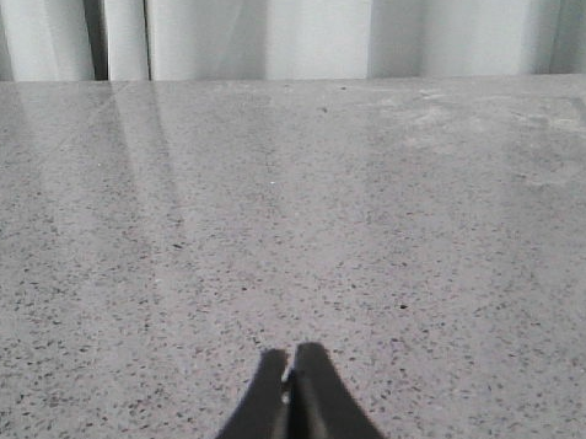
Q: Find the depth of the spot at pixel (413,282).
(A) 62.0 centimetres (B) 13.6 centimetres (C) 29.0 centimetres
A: (C)
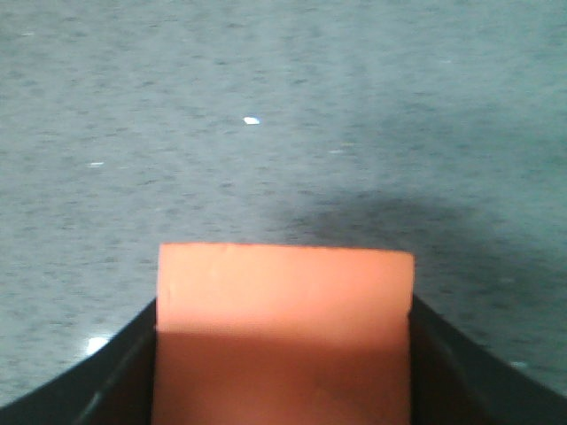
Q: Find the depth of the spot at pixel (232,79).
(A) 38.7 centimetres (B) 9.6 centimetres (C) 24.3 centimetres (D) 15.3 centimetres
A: (C)
